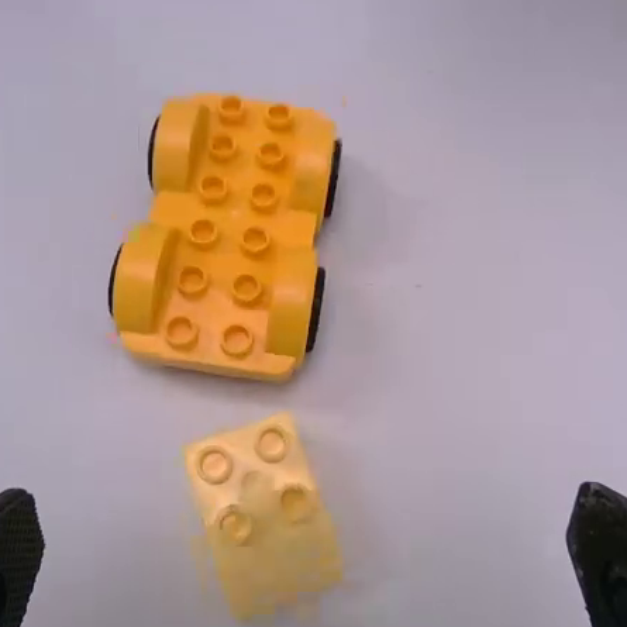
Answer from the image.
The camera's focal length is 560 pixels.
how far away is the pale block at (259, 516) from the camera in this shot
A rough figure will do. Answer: 6 in
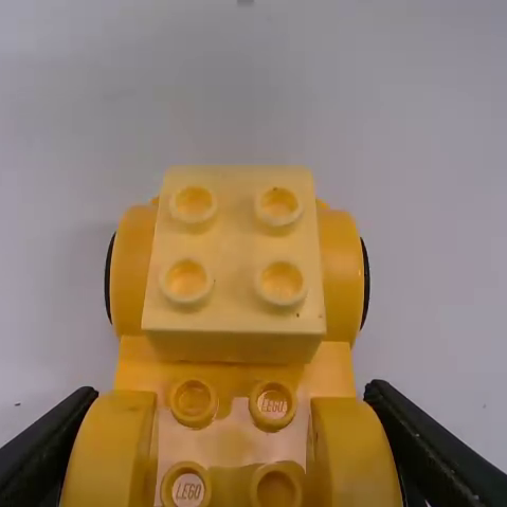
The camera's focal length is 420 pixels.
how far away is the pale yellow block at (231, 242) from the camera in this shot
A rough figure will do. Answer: 3 in
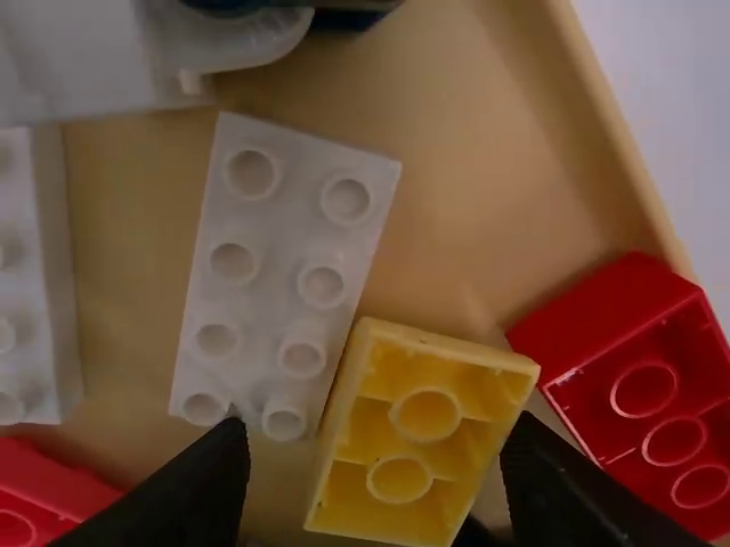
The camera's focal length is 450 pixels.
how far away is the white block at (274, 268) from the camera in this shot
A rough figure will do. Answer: 3 in
